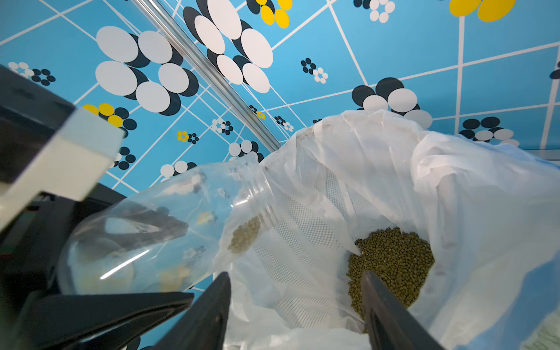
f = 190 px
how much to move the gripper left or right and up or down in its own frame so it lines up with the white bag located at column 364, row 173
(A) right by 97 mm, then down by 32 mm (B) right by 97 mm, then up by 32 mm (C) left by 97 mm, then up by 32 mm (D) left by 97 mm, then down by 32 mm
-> A
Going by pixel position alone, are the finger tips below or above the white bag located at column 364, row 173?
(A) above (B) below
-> B
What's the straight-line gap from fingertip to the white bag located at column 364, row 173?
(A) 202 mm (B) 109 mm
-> A
